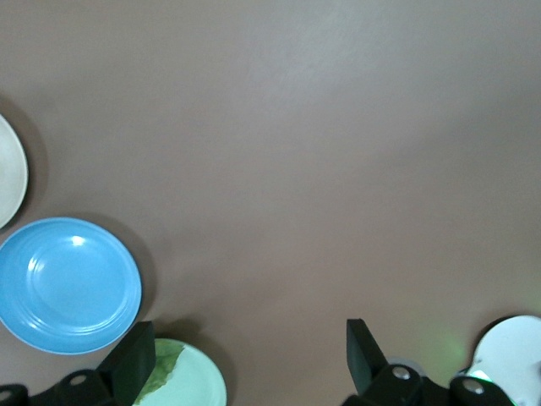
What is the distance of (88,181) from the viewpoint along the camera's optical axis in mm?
440

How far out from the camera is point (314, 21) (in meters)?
0.430

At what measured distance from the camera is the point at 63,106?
0.421 meters

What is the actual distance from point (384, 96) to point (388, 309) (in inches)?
12.73

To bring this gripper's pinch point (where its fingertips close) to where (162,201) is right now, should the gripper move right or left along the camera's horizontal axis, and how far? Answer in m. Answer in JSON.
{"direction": "left", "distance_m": 0.142}

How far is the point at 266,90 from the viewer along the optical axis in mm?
440

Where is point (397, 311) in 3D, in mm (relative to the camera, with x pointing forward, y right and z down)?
(516, 198, 170)

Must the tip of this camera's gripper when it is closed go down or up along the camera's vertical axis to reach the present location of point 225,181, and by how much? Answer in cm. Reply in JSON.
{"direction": "up", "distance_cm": 9.2}

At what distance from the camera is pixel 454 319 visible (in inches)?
20.77

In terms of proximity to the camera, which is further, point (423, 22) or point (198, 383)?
point (198, 383)

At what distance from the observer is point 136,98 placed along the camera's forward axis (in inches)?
16.82

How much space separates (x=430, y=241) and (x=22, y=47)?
2.023 feet

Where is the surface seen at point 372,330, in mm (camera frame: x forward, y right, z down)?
(518, 159, 200)

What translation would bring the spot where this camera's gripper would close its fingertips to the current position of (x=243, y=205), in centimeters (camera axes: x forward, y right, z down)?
(30.1, -3.1, -5.9)

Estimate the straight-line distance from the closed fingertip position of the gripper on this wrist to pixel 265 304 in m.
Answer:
0.342

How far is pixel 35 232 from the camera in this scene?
1.401 ft

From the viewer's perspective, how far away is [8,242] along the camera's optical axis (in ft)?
1.370

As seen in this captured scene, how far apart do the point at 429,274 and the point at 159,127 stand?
457 millimetres

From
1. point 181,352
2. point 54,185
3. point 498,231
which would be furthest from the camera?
point 498,231

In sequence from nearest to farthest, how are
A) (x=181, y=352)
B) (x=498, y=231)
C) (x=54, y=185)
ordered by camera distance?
(x=54, y=185) < (x=181, y=352) < (x=498, y=231)

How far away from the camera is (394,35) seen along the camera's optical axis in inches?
17.38

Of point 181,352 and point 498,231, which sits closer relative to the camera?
point 181,352

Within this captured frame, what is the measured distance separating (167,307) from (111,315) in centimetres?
7.8

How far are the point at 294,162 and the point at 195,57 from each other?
0.626ft

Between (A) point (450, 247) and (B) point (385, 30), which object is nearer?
(B) point (385, 30)

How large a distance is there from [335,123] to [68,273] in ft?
1.394

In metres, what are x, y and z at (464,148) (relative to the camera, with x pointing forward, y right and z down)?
(0.478, 0.283, -0.082)
